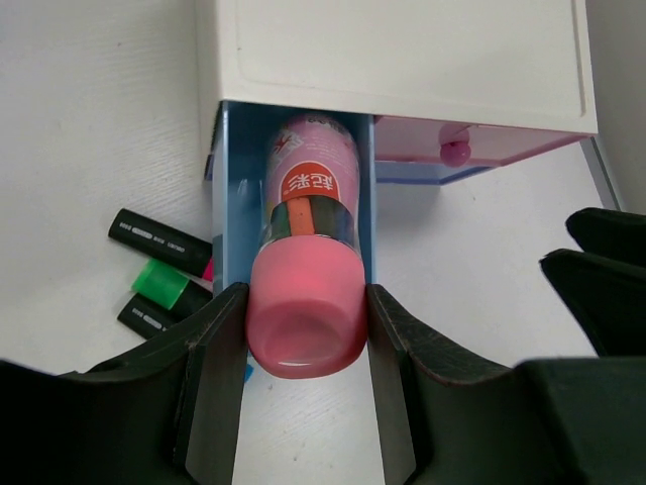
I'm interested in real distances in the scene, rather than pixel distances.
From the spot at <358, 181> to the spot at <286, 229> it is 6.2 centimeters.
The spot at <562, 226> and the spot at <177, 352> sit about 47.7 centimeters from each other.
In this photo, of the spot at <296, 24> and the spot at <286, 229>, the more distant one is the spot at <296, 24>.
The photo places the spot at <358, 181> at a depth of 19.2 centimeters.
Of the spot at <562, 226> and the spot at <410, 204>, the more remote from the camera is the spot at <562, 226>.
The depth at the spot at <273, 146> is 19.2 centimeters.
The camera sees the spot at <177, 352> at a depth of 8.3 centimeters.
